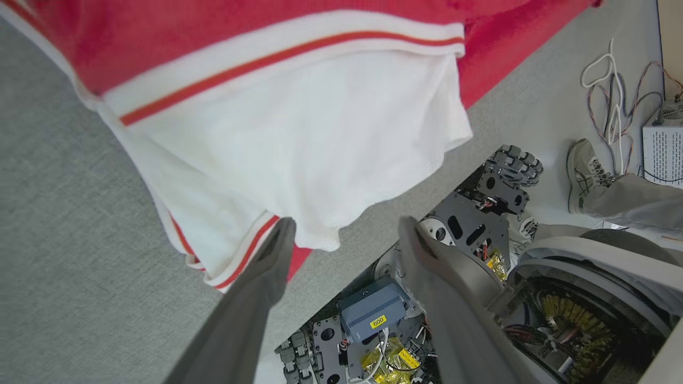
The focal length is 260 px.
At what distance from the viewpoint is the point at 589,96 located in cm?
78.2

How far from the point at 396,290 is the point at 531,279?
20.0 cm

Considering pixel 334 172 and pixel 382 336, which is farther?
pixel 382 336

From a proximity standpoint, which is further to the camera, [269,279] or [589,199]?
[589,199]

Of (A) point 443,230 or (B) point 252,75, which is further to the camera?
(A) point 443,230

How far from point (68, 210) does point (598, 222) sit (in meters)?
1.222

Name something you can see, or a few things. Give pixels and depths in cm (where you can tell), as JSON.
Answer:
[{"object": "white box", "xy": [661, 149]}, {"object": "hanging white panel", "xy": [298, 144], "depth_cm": 13.5}]

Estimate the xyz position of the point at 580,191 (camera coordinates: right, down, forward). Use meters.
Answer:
(0.790, 0.019, 0.834)

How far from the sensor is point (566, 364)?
224 millimetres

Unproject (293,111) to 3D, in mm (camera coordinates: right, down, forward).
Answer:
(-23, -37, 128)

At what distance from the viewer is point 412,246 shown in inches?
3.39

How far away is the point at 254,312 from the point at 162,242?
8.7 centimetres

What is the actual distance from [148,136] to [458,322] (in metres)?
0.132

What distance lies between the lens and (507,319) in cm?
29.1

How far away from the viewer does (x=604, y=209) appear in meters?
0.753

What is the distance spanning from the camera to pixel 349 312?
41.3cm

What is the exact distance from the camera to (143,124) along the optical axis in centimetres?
10.7

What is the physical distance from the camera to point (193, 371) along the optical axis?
0.167 ft
